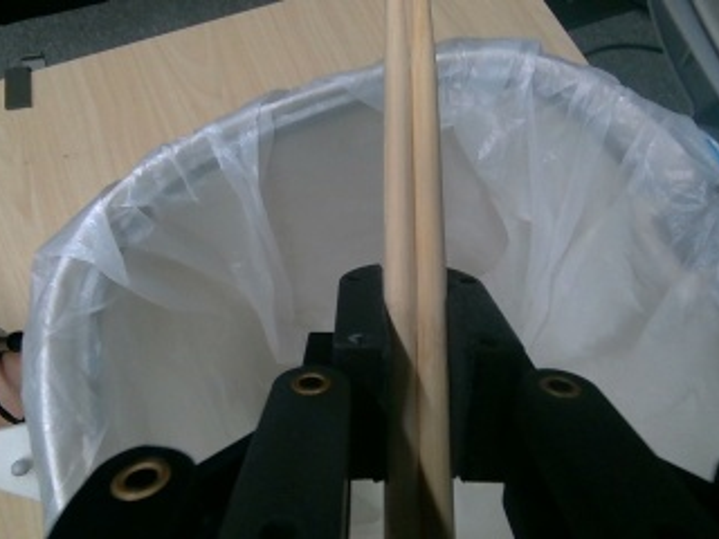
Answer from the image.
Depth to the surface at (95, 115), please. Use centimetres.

42.9 centimeters

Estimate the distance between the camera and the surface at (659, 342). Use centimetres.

17.4 centimeters

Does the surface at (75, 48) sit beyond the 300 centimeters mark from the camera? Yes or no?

no

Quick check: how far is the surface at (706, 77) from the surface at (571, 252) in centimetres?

7.6 centimeters

